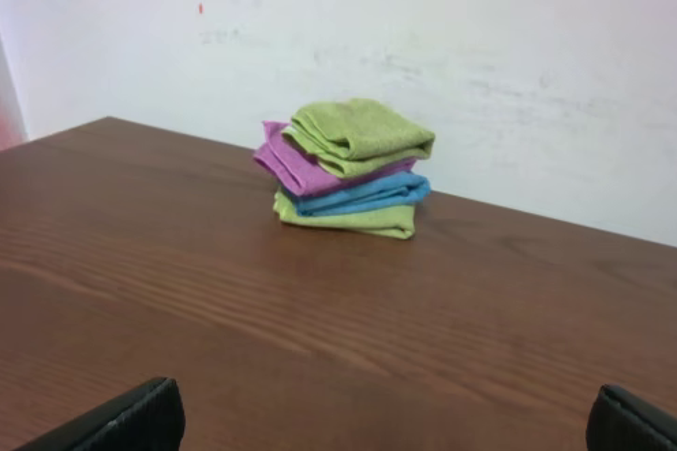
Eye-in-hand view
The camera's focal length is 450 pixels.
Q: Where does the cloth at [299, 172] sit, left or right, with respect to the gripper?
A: For the cloth at [299, 172], it's left.
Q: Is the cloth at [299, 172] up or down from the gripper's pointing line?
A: Go down.
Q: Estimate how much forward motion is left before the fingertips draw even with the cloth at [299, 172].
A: I'd say 14.2in.
